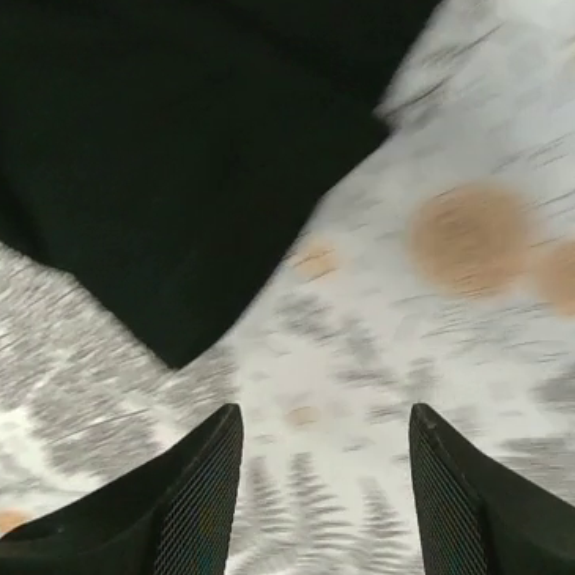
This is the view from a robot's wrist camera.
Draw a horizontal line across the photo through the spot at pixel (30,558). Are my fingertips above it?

Yes

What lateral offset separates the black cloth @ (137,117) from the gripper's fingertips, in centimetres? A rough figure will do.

Left by 6 cm

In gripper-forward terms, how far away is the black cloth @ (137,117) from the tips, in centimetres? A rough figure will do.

10 cm

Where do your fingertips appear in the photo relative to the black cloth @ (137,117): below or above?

Below

